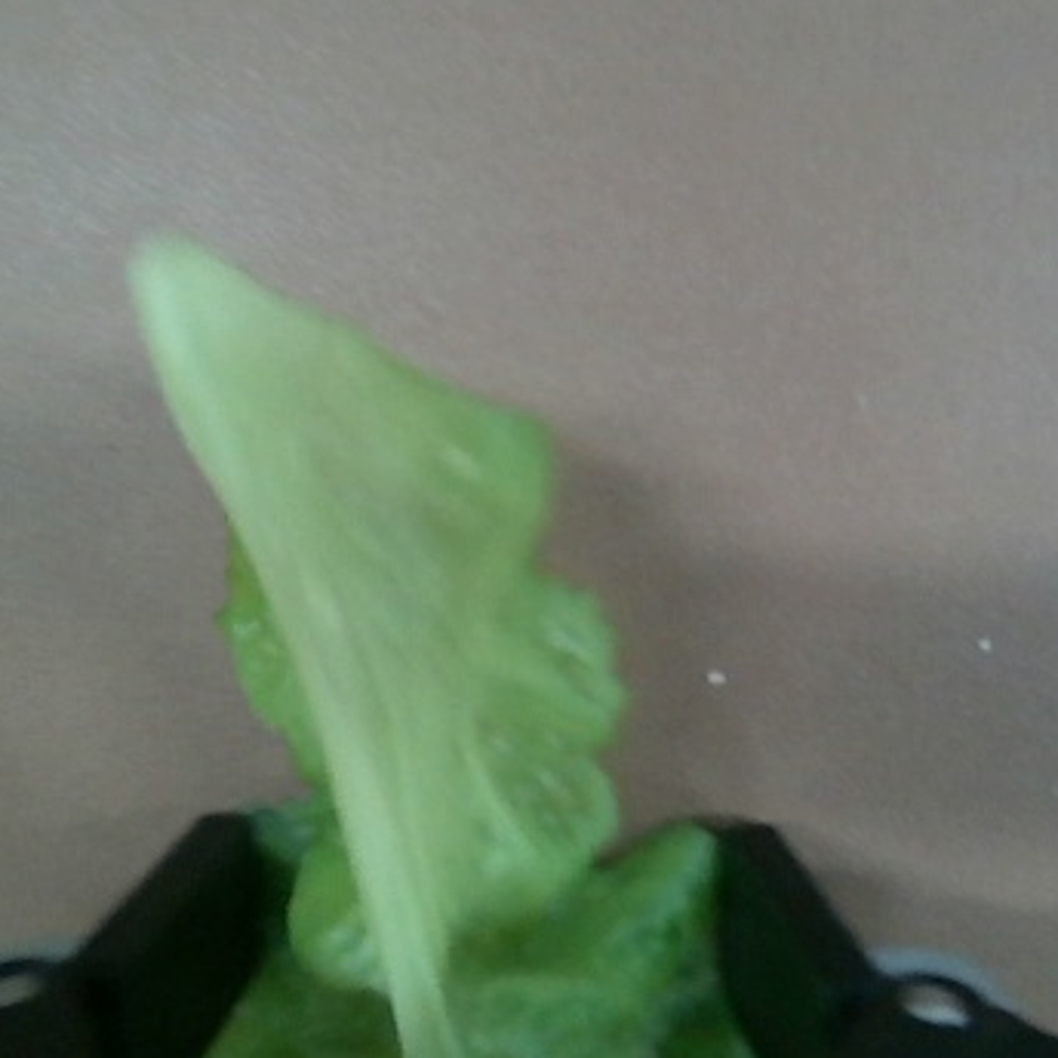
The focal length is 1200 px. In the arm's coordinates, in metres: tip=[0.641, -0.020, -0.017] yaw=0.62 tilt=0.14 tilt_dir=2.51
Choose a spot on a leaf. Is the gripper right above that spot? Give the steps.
Leaf: pixel (416, 705)
Going straight down, the gripper lands at: (498, 865)
Offset right in the picture ≈ -0.003 m
Offset up in the picture ≈ 0.033 m
Picture right, in the arm's axes = (cos(yaw), sin(yaw)) = (cos(0.62), sin(0.62)) = (0.814, 0.581)
Picture up, in the arm's axes = (-sin(yaw), cos(yaw)) = (-0.581, 0.814)
Move = offset right · picture right + offset up · picture up = -0.003 · (0.814, 0.581) + 0.033 · (-0.581, 0.814) = (-0.022, 0.025) m
New position = tip + move = (0.641, -0.020) + (-0.022, 0.025) = (0.619, 0.005) m
Distance to move = √((-0.022)² + 0.025²) = 0.033 m
Lined up (within 0.02 m)? 0.033 ≥ 0.02, so no
